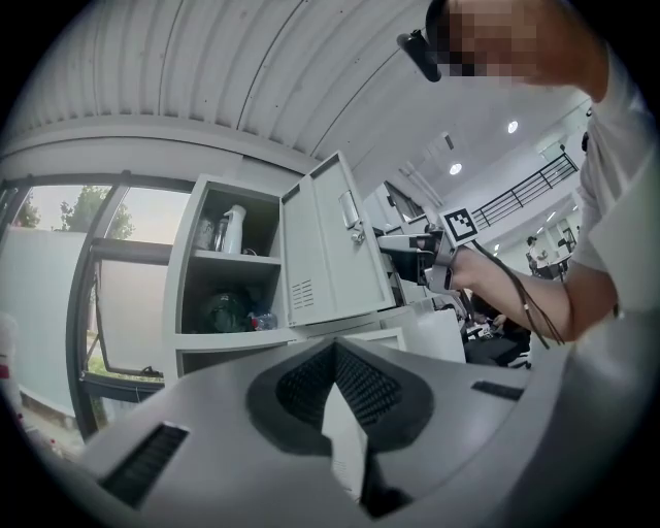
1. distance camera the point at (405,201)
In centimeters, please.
444.3 cm.
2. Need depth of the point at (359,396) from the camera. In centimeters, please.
The camera is 7.3 cm from the point at (359,396).
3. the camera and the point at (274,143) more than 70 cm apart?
Yes
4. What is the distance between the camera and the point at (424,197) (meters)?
It's about 4.893 m away.
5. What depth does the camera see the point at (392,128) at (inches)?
Its depth is about 44.7 in.
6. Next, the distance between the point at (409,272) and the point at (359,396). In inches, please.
Roughly 11.0 in.
